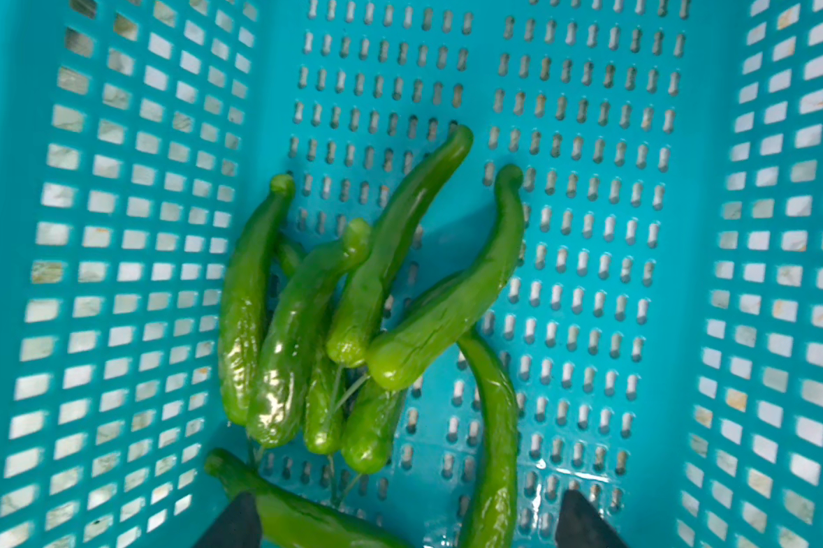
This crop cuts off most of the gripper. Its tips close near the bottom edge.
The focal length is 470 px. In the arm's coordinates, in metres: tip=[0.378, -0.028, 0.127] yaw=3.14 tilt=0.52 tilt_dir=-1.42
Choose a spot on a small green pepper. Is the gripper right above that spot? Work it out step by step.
Small green pepper: at (403, 352)
Going straight down, the gripper lands at: (416, 391)
Offset right in the picture ≈ -0.003 m
Offset up in the picture ≈ 0.022 m
Picture right, in the arm's axes = (cos(yaw), sin(yaw)) = (cos(3.14), sin(3.14)) = (-1.000, 0.002)
Picture up, in the arm's axes = (-sin(yaw), cos(yaw)) = (-0.002, -1.000)
Move = offset right · picture right + offset up · picture up = -0.003 · (-1.000, 0.002) + 0.022 · (-0.002, -1.000) = (0.003, -0.022) m
Goal = tip + move = (0.378, -0.028) + (0.003, -0.022) = (0.381, -0.050) m
Distance to move = √(0.003² + (-0.022)²) = 0.022 m
Lined up (within 0.02 m)? 0.022 ≥ 0.02, so no
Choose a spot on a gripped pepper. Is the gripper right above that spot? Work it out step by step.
Gripped pepper: at (292, 345)
Going straight down, the gripper lands at: (416, 391)
Offset right in the picture ≈ -0.045 m
Offset up in the picture ≈ 0.022 m
Picture right, in the arm's axes = (cos(yaw), sin(yaw)) = (cos(3.14), sin(3.14)) = (-1.000, 0.002)
Picture up, in the arm's axes = (-sin(yaw), cos(yaw)) = (-0.002, -1.000)
Move = offset right · picture right + offset up · picture up = -0.045 · (-1.000, 0.002) + 0.022 · (-0.002, -1.000) = (0.045, -0.022) m
Goal = tip + move = (0.378, -0.028) + (0.045, -0.022) = (0.423, -0.050) m
Distance to move = √(0.045² + (-0.022)²) = 0.050 m
Lined up (within 0.02 m)? 0.050 ≥ 0.02, so no
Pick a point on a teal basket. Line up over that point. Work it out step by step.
Teal basket: at (729, 31)
Going straight down, the gripper lands at: (416, 391)
Offset right in the picture ≈ 0.128 m
Offset up in the picture ≈ 0.141 m
Picture right, in the arm's axes = (cos(yaw), sin(yaw)) = (cos(3.14), sin(3.14)) = (-1.000, 0.002)
Picture up, in the arm's axes = (-sin(yaw), cos(yaw)) = (-0.002, -1.000)
Move = offset right · picture right + offset up · picture up = 0.128 · (-1.000, 0.002) + 0.141 · (-0.002, -1.000) = (-0.128, -0.141) m
Goal = tip + move = (0.378, -0.028) + (-0.128, -0.141) = (0.250, -0.169) m
Distance to move = √((-0.128)² + (-0.141)²) = 0.190 m
Lined up before moving (within 0.02 m)? 0.190 ≥ 0.02, so no
